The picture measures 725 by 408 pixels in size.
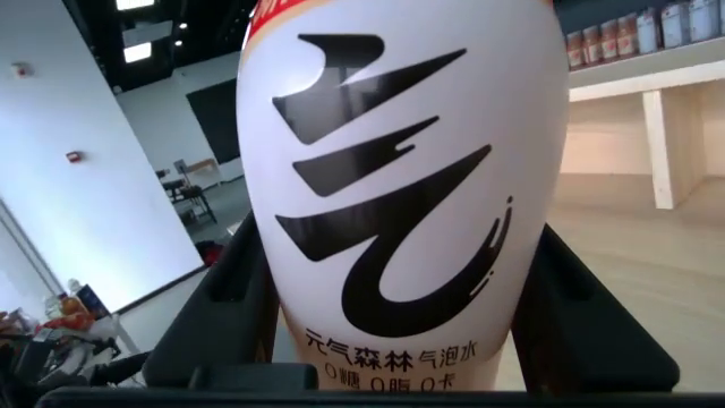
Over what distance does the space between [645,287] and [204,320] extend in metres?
0.411

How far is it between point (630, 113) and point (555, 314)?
0.569 meters

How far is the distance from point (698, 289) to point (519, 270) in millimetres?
364

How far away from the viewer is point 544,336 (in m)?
0.082

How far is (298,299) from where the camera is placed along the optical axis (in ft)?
0.267

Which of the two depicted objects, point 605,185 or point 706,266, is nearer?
point 706,266

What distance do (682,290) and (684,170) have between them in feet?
0.660

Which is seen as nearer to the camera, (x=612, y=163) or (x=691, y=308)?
(x=691, y=308)

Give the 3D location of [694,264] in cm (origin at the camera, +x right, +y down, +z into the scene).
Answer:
(31.8, 5.6, 35.3)

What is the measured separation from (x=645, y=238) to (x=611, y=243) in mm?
33

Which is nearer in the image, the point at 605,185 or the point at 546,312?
the point at 546,312

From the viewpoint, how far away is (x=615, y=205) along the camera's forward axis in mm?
502

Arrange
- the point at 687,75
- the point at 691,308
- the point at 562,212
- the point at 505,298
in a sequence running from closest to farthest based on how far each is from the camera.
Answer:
the point at 505,298 → the point at 691,308 → the point at 687,75 → the point at 562,212

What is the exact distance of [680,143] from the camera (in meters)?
0.442

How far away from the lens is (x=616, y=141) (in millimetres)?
546

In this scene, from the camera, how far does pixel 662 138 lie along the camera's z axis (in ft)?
1.428

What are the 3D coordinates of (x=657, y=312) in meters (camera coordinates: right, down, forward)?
(0.257, 0.092, 0.320)

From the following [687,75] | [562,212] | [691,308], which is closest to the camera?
[691,308]

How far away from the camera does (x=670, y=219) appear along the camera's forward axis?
1.411 feet

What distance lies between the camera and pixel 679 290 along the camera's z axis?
33.2 centimetres

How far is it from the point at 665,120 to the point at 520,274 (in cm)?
49.2

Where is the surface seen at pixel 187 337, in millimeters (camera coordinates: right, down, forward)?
(-33, 25, 71)

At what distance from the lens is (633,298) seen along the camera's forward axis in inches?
13.53
